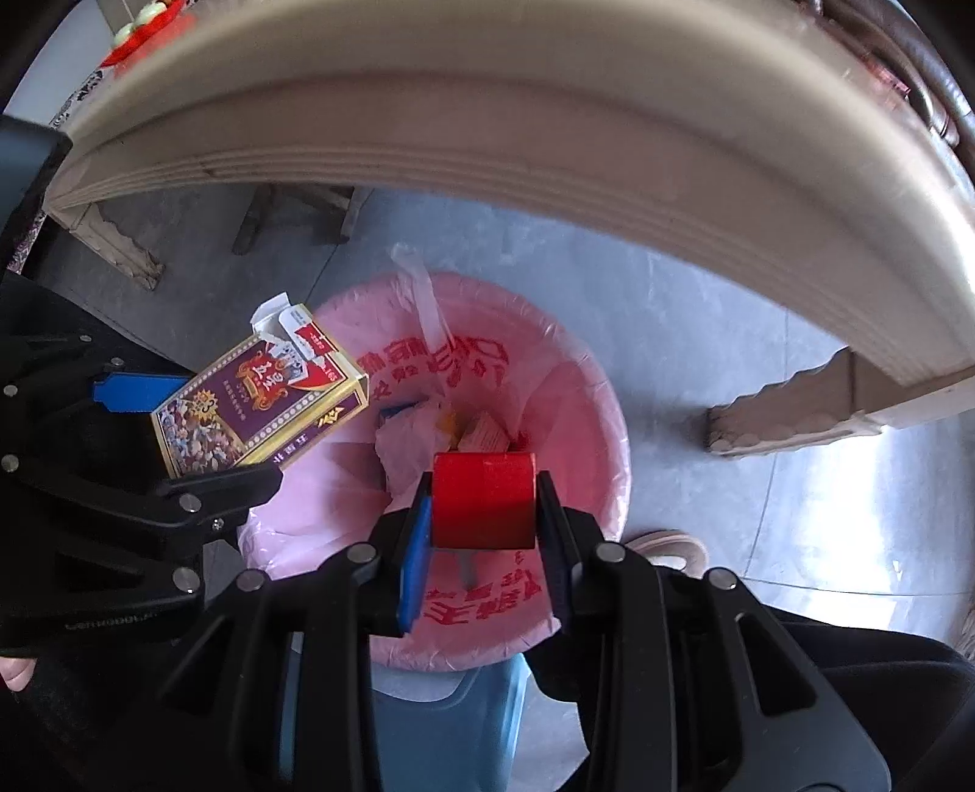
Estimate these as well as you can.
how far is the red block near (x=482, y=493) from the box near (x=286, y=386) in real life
8.7cm
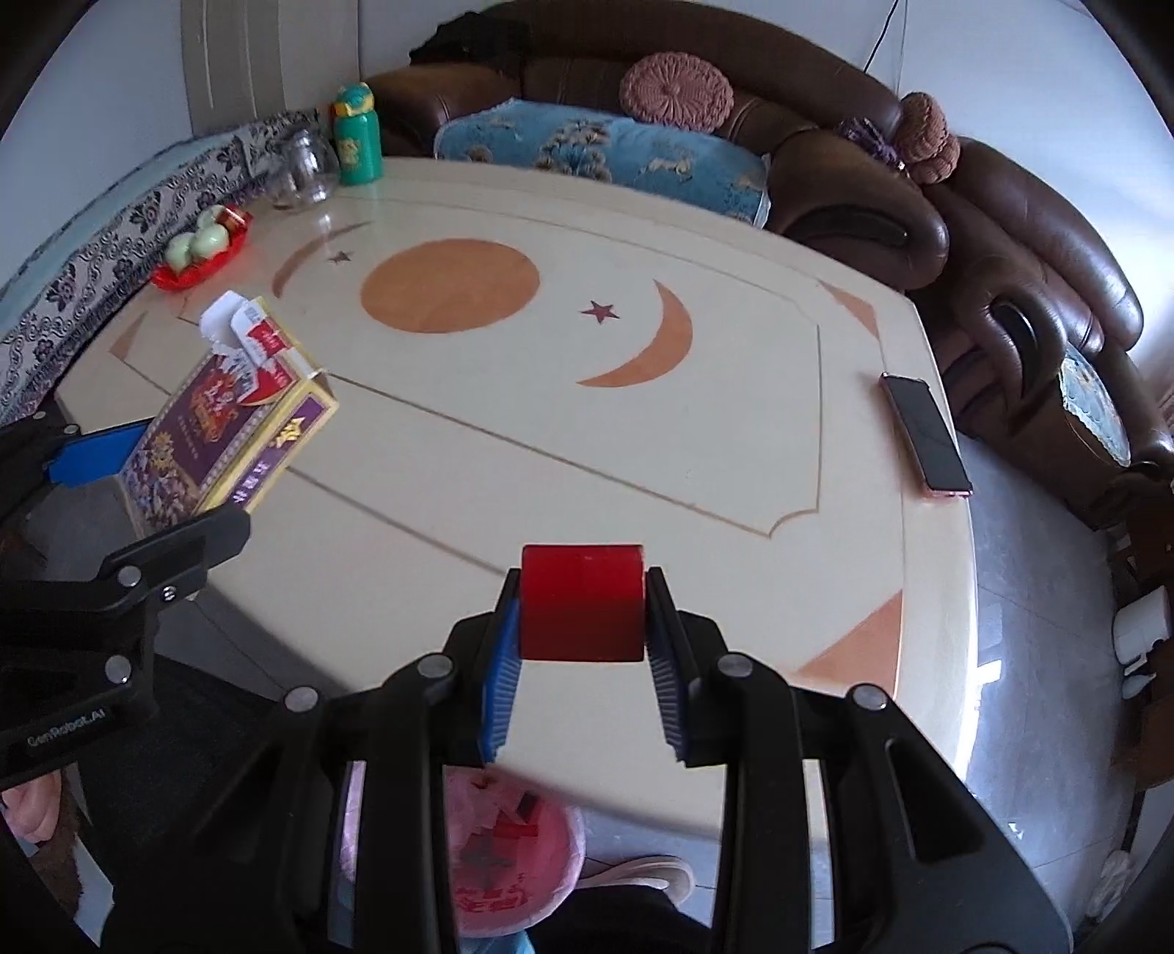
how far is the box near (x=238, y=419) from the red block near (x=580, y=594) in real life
11.1cm
